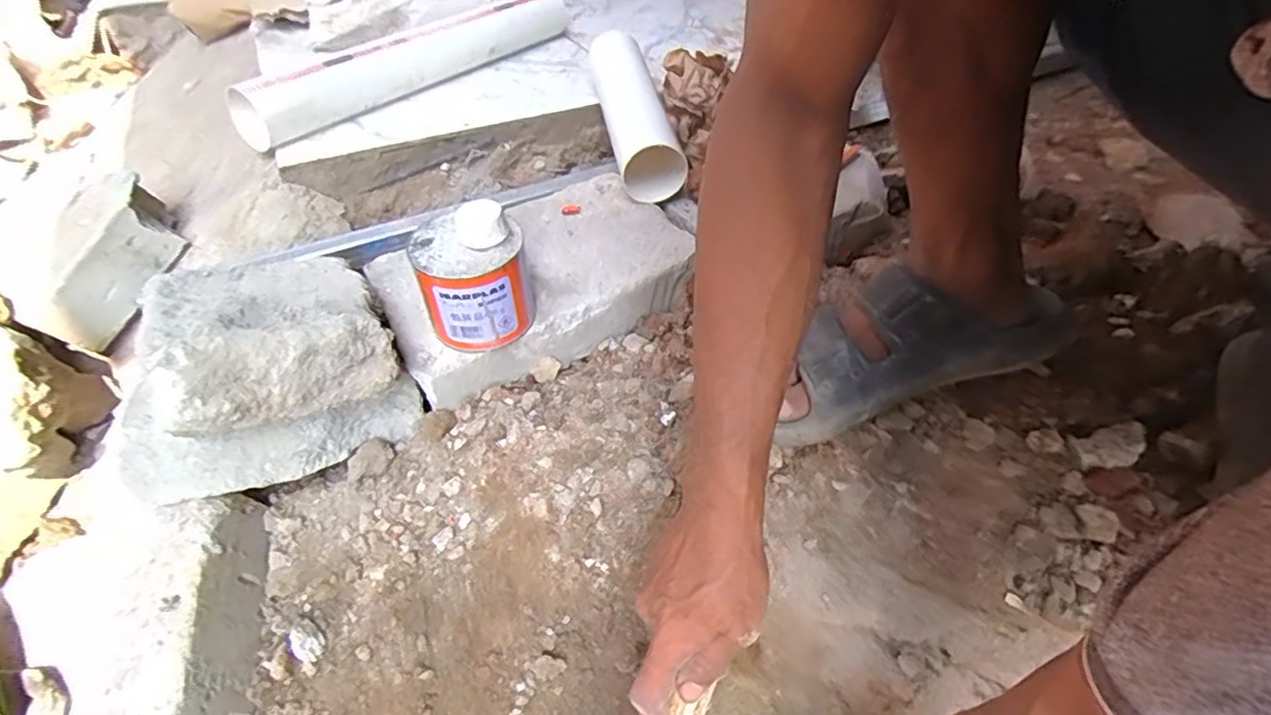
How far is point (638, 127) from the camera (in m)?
0.758
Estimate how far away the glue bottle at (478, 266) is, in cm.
56.3
